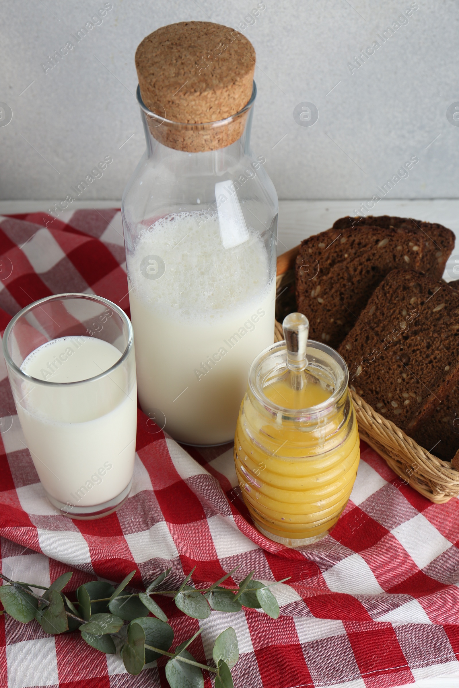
the golden honey at (x=296, y=444) camera depth - 60.7 centimetres
camera range to the cork stopper at (x=196, y=82) - 55.9 centimetres
nearer item, the point at (x=69, y=521) vs the point at (x=53, y=139) - The point at (x=69, y=521)
the glass bottle of milk at (x=199, y=272) depth from viewpoint - 62.4 centimetres
